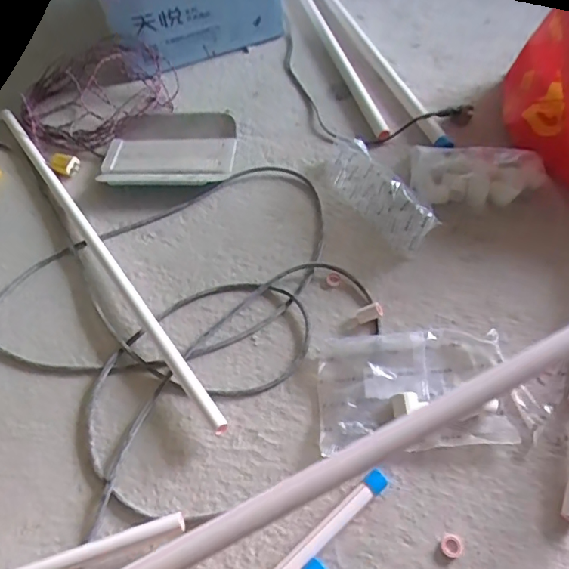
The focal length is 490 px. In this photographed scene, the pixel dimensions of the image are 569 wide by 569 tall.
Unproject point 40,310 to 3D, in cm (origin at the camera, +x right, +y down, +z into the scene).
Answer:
(-36.6, 4.0, 73.8)

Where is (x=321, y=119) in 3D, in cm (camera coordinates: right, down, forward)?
(7.1, -31.5, 93.7)

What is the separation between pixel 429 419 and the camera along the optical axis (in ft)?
1.147

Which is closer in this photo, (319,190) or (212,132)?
(319,190)

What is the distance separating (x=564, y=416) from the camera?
0.590m

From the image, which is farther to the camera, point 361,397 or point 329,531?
point 361,397

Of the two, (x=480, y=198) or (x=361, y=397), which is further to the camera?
(x=480, y=198)

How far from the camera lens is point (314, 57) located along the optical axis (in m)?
1.058

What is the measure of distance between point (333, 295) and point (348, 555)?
33.7cm

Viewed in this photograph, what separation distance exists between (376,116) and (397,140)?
5.8 centimetres

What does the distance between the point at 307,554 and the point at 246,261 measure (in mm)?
415

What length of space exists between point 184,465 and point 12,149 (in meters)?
0.728

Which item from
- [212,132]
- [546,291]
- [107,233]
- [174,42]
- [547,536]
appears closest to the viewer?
[547,536]

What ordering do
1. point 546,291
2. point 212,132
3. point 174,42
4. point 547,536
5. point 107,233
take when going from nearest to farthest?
point 547,536
point 546,291
point 107,233
point 212,132
point 174,42

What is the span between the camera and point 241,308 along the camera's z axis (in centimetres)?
71.5

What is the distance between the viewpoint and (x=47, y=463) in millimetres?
609

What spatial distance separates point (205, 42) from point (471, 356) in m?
0.854

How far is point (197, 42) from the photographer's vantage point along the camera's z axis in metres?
1.053

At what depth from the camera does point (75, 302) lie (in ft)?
2.413

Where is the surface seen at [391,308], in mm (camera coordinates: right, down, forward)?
(155, 35, 706)

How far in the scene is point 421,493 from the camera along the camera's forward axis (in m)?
0.552

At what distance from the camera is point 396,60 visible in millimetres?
1011

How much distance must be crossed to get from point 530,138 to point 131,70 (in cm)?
78.3
